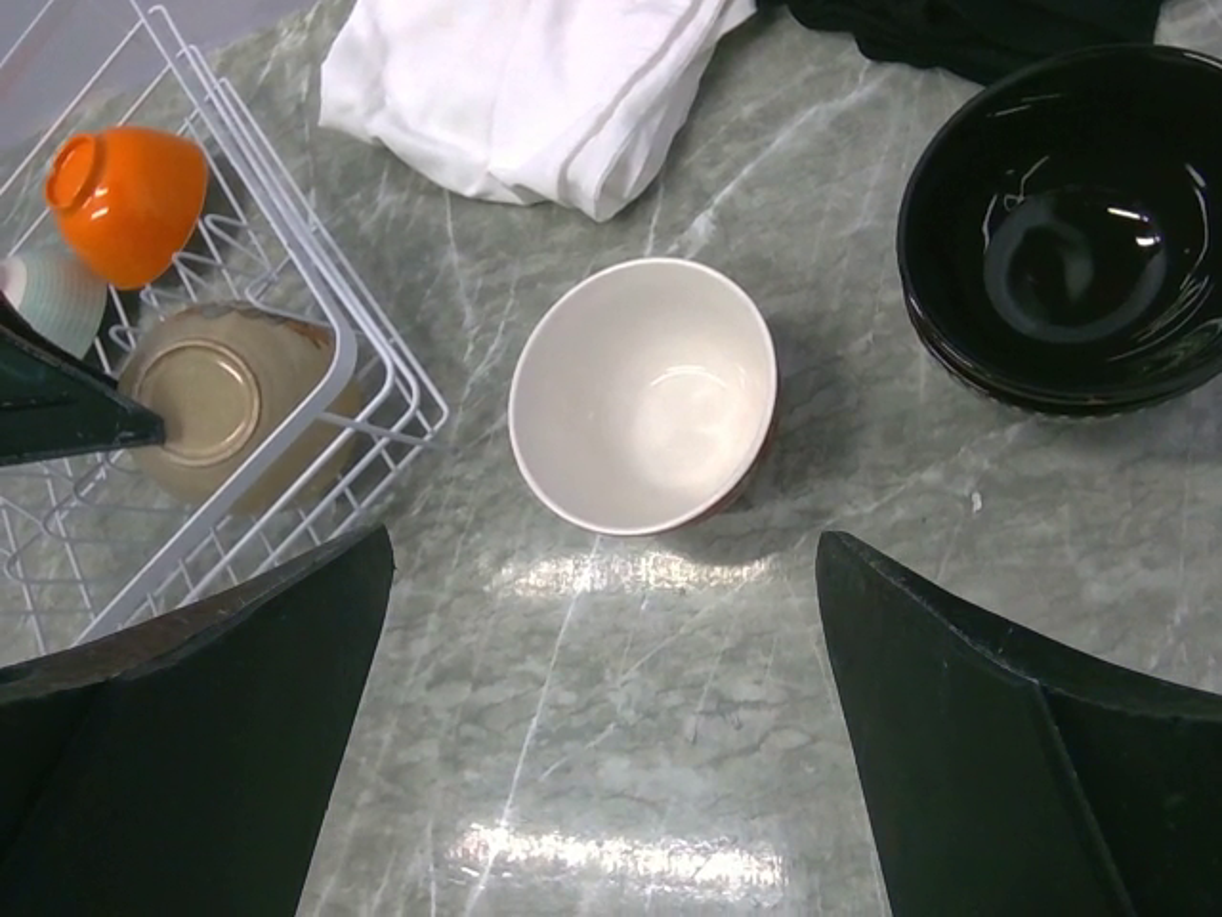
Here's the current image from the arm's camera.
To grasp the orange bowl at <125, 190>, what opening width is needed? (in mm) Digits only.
99

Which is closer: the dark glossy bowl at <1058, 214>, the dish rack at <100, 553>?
dark glossy bowl

